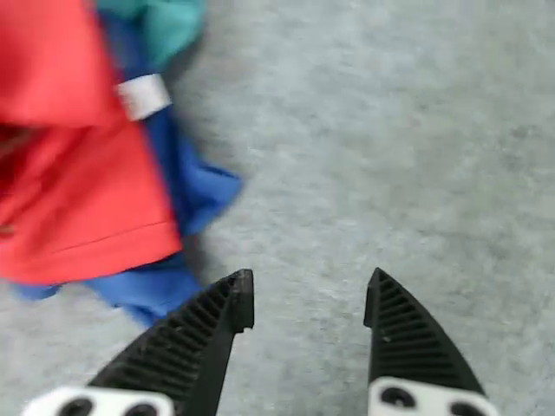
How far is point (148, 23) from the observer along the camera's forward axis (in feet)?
0.691

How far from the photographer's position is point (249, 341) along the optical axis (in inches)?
10.47

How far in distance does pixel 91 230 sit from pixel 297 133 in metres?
0.124

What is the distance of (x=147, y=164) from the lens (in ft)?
0.602

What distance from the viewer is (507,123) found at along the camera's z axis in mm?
238

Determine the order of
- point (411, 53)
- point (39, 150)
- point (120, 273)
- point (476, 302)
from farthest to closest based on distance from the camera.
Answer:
point (476, 302), point (411, 53), point (120, 273), point (39, 150)

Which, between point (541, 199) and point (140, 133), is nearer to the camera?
point (140, 133)

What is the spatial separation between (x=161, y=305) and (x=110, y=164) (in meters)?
0.082

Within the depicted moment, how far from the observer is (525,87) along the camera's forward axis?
9.19 inches

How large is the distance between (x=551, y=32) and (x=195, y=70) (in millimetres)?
207

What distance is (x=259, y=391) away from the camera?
27.5 cm

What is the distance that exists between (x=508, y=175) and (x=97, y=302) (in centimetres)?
27.1

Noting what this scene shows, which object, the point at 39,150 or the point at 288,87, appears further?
the point at 288,87

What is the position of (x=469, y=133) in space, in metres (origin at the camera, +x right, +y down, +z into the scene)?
(0.121, -0.043, 0.238)

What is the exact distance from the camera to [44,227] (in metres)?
0.182

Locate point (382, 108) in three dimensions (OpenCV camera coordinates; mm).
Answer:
(68, -56, 233)

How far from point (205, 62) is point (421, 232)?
6.61 inches

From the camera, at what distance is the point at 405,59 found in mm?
227

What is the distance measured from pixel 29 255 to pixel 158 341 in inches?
4.93

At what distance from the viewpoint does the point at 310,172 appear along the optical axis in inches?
9.48

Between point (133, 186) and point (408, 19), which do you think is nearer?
point (133, 186)

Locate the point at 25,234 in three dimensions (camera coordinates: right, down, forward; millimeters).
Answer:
(-111, 14, 181)

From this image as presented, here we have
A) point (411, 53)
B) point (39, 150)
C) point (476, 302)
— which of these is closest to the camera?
point (39, 150)
